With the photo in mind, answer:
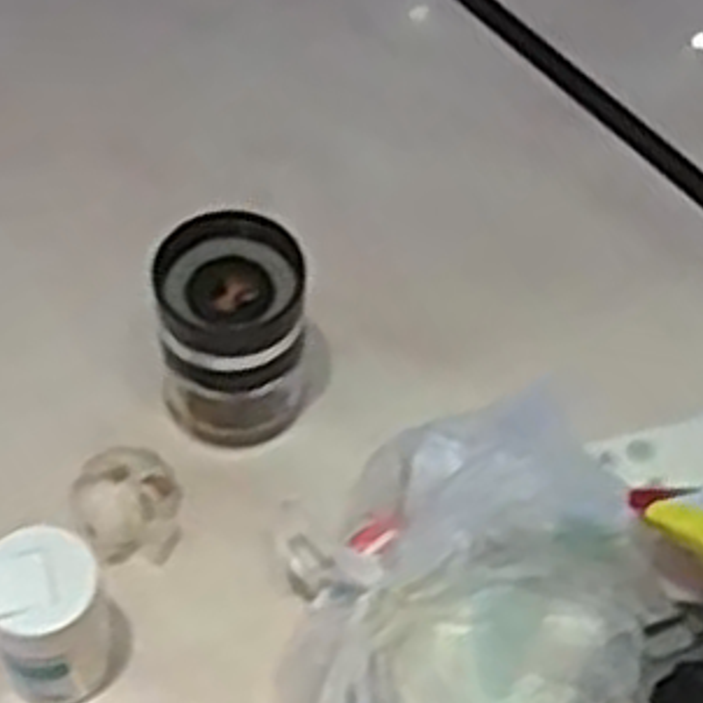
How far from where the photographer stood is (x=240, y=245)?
29.20 inches

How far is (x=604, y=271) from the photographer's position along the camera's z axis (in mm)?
851

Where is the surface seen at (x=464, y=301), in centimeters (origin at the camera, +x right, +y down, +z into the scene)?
(6.2, -2.8, 85.2)

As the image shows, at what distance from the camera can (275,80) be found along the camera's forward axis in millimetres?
951

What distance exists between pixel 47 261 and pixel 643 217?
1.092 ft

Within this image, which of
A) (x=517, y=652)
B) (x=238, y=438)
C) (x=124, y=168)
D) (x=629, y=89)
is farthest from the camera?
(x=629, y=89)

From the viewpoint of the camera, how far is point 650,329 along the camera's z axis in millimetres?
819

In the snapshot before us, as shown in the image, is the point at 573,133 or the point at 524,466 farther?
the point at 573,133

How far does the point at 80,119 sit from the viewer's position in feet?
3.00

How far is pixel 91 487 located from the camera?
734 mm

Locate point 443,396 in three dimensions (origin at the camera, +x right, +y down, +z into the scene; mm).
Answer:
(49, 24, 818)

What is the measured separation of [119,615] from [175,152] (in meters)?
0.30

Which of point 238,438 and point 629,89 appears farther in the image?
point 629,89

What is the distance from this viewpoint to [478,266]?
86.3 cm

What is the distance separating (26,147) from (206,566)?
0.30m

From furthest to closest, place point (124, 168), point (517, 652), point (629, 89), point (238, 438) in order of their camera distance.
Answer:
point (629, 89)
point (124, 168)
point (238, 438)
point (517, 652)

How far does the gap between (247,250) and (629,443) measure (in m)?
0.22

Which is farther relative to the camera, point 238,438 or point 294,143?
point 294,143

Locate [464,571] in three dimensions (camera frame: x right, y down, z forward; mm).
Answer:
(49, 96, 675)

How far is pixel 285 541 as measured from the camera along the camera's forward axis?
0.75 metres

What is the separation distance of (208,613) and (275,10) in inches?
16.78

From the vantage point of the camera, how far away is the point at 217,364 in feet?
2.41

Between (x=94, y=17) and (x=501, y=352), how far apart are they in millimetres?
353
